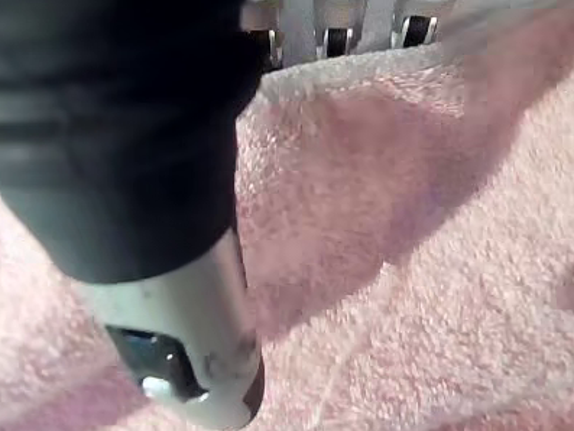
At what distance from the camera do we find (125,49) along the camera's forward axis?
0.046 m

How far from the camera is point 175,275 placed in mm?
66

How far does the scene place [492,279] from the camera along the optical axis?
0.449 ft

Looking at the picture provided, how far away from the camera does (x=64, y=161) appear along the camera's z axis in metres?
0.051

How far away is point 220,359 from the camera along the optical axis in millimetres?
80

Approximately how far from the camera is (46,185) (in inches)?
2.11

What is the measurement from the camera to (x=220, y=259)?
0.228ft

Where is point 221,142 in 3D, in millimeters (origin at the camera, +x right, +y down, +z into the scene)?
(-9, -10, 59)

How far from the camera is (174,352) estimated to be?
0.242ft

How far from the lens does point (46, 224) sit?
5.8 cm

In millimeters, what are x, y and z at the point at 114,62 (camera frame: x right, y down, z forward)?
(-18, -16, 46)

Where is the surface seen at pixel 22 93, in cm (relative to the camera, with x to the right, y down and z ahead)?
(-2.8, -1.3, 4.5)

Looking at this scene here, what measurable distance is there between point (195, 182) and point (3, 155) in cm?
2.2
